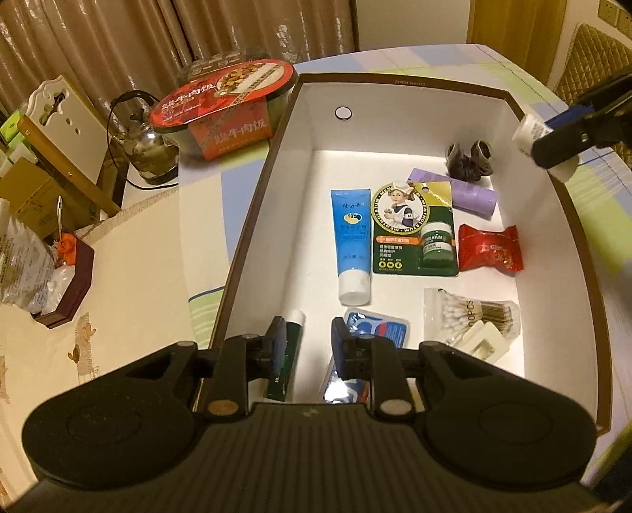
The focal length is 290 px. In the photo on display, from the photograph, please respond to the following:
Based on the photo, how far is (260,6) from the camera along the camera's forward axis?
38.96 inches

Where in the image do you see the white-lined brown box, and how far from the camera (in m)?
[395,77], 0.261 m

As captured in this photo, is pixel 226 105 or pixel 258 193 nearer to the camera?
pixel 258 193

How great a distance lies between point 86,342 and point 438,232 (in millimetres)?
791

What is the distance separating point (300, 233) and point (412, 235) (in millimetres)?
116

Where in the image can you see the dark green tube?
(287, 355)

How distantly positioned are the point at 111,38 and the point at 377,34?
3.901 feet

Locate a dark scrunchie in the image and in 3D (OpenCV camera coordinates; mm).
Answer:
(467, 161), at (183, -110, 303)

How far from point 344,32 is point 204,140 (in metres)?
1.310

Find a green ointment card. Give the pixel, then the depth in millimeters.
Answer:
[415, 229], 291 millimeters

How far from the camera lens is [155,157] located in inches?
31.50

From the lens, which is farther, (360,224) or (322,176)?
(322,176)

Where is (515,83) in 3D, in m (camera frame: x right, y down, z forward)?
(0.438, -0.369, 0.443)

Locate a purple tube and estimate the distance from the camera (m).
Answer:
(470,193), 0.284 m

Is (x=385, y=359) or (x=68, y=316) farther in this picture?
(x=68, y=316)

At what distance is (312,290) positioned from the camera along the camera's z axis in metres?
0.277

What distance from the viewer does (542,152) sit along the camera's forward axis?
11.6 cm

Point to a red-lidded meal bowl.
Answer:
[225, 95]

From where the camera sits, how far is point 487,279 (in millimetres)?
256

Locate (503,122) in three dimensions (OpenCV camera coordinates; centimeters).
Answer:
(21.9, -15.2, 26.3)

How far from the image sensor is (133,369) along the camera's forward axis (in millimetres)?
71

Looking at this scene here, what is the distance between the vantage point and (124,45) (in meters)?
0.867

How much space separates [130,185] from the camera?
91.0 cm
